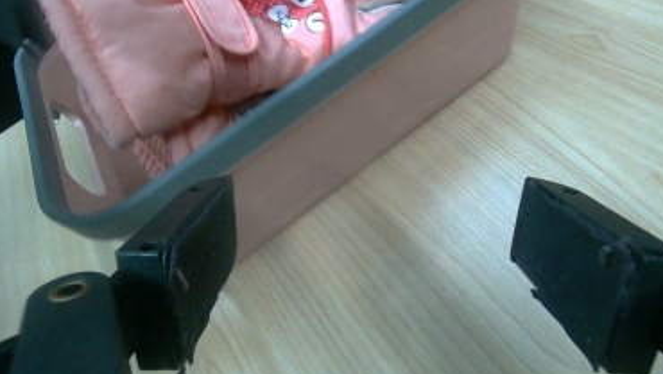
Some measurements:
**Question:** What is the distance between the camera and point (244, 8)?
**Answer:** It's 0.18 metres away.

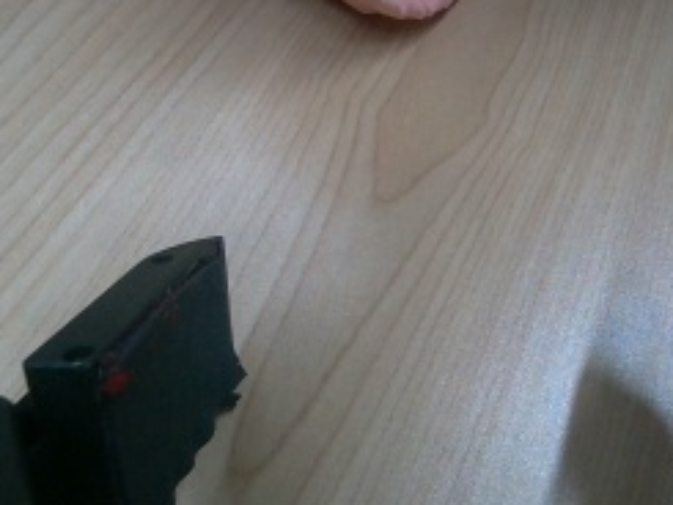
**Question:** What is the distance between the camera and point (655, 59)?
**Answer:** It's 0.15 metres away.

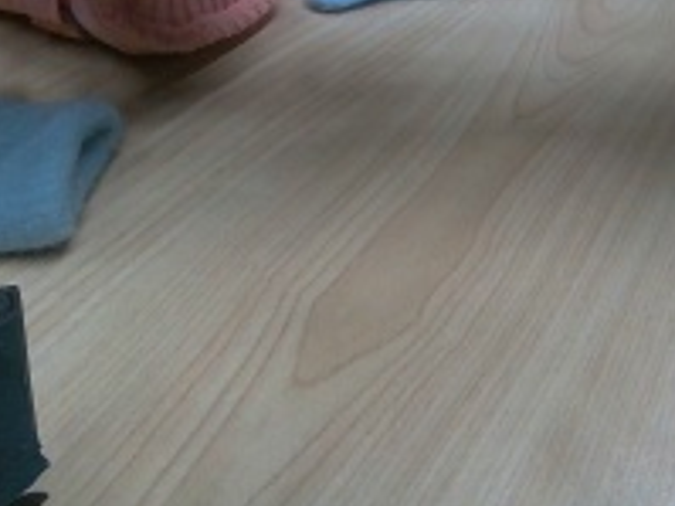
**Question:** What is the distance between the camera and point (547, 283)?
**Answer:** It's 0.18 metres away.

